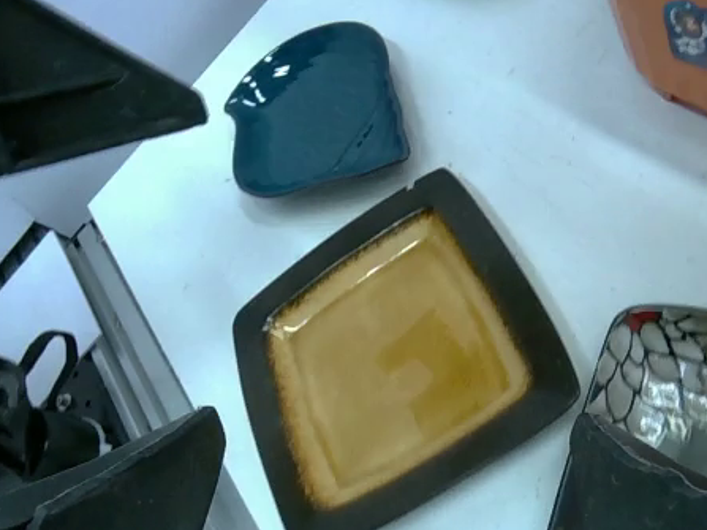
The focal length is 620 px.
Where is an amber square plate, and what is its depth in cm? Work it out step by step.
Pixel: (400, 358)
Edges: (257, 440), (523, 279)
Size in the image = sqrt((523 - 257)^2 + (440 - 279)^2) = 311 px
Physical size: about 19.9 cm
Distance = focal length * physical size / size in the image = 620 * 19.9 / 311 = 39.7 cm
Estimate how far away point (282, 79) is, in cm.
52.3
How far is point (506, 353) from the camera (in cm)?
35.4
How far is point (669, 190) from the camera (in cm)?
35.5
